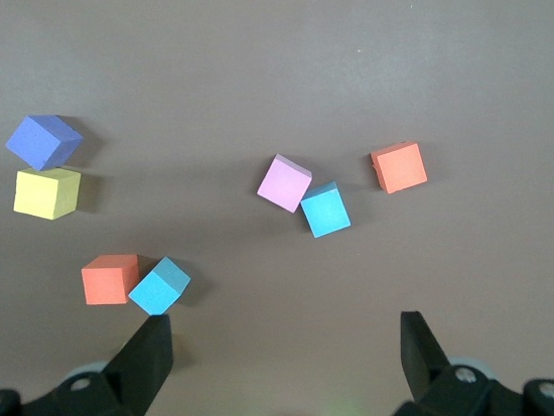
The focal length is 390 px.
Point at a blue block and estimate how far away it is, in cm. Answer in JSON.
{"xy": [44, 141], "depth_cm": 55.9}
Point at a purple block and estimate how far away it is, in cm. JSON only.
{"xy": [286, 181], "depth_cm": 57.1}
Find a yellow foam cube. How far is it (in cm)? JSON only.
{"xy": [46, 193], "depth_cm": 57.1}
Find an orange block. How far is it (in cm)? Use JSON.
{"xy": [398, 164], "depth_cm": 56.9}
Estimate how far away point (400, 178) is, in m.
0.572
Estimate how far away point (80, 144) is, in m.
0.619
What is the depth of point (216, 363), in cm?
68.5
